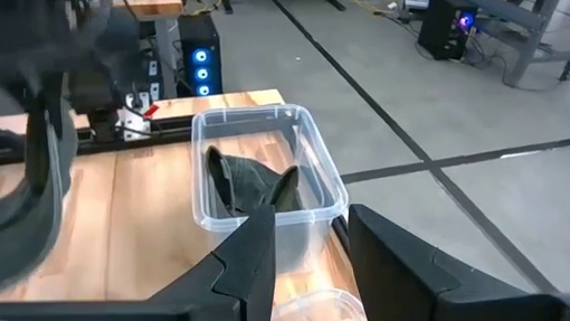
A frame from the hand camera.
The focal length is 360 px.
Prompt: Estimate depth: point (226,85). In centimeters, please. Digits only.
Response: 285.5

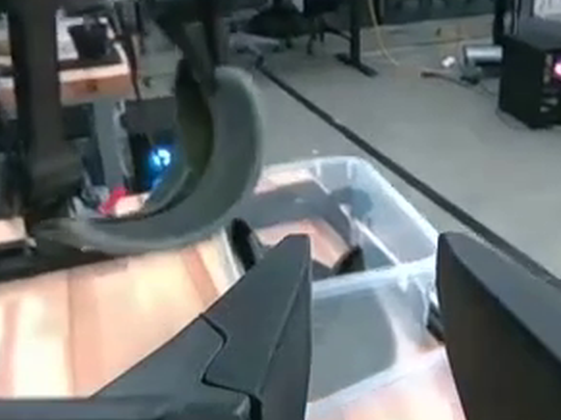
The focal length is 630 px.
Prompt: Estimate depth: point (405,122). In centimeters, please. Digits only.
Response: 378.8

